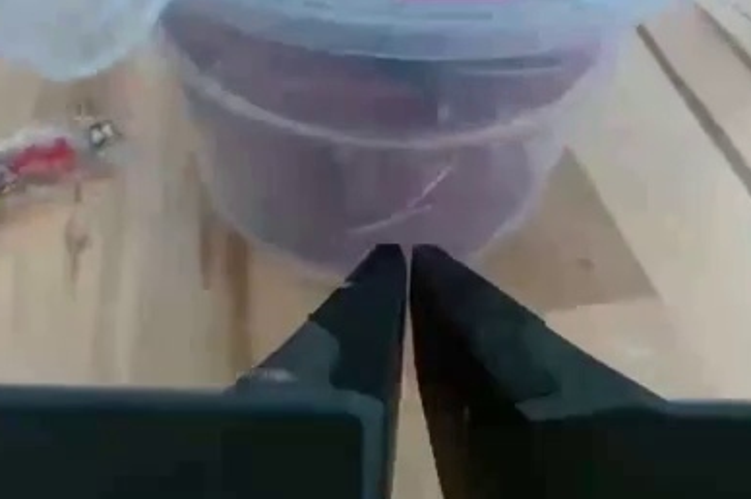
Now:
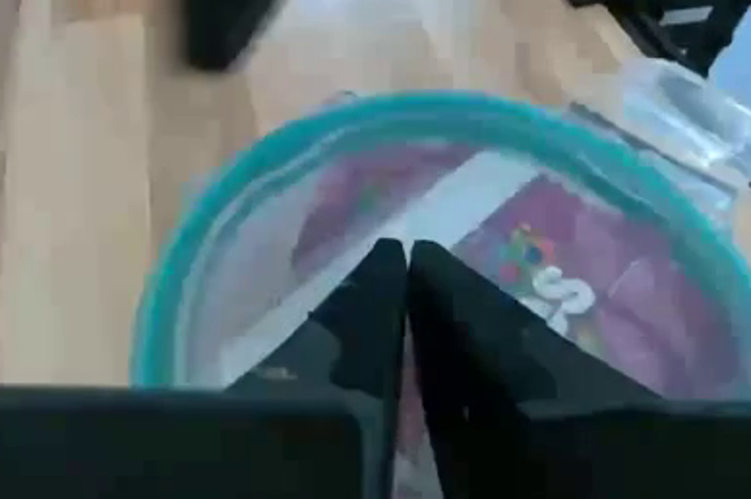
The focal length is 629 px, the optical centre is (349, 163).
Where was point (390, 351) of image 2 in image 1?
on the gripper
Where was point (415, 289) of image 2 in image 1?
on the gripper
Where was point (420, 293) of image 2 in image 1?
on the gripper
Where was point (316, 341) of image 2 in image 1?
on the gripper
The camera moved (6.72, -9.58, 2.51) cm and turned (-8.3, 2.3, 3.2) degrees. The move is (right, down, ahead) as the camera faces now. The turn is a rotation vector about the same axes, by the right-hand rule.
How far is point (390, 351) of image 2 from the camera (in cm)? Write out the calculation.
In image 1: it moves with the camera, so can't triangulate
Depth ≈ 6.7 cm
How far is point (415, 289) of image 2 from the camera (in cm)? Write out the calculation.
In image 1: it moves with the camera, so can't triangulate
Depth ≈ 9.1 cm
